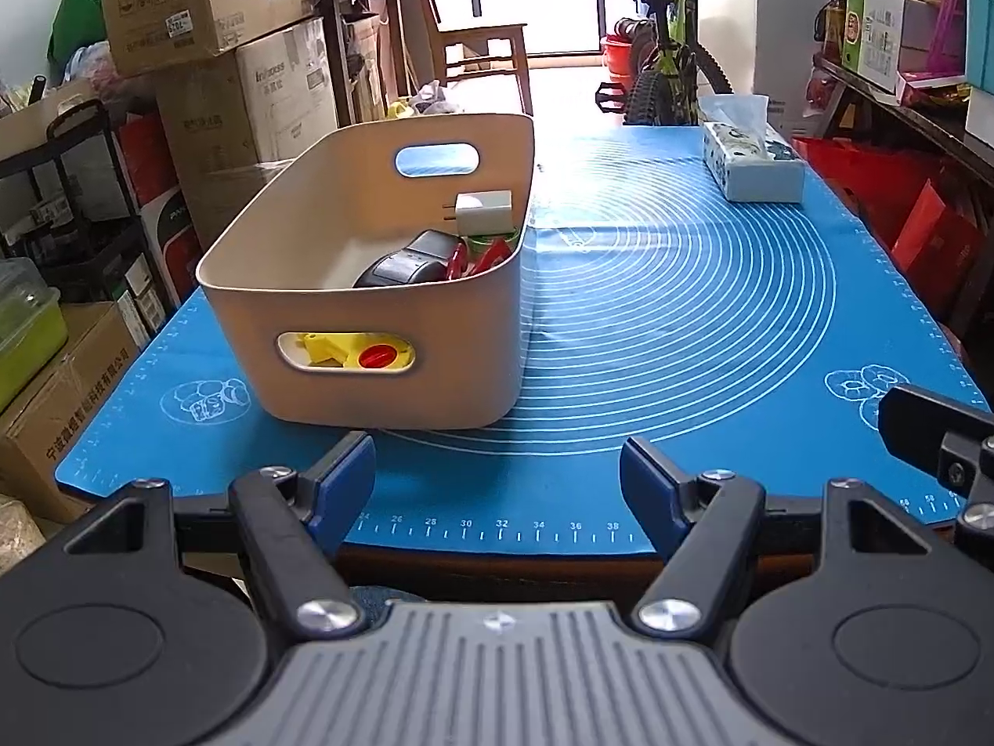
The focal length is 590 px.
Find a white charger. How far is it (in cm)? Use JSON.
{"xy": [482, 211], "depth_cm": 51.7}
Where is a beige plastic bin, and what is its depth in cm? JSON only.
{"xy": [375, 296], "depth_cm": 29.0}
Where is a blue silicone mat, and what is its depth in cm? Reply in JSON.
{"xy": [696, 312], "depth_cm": 44.8}
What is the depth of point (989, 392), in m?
0.74
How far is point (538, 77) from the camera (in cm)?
301.2
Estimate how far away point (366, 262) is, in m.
0.56
